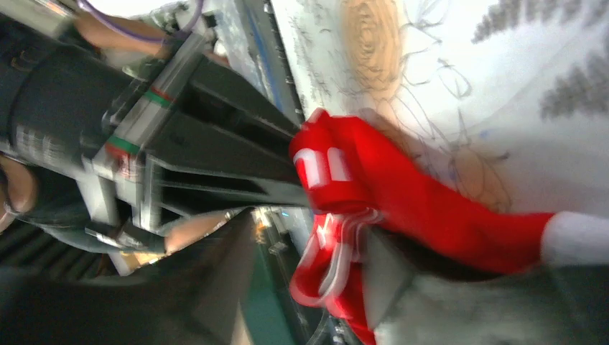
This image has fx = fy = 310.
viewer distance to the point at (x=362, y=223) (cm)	11.8
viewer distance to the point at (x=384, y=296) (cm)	9.8
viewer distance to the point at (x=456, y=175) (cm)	8.1
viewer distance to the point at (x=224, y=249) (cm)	9.5
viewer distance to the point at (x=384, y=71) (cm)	9.7
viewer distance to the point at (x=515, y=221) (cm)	6.4
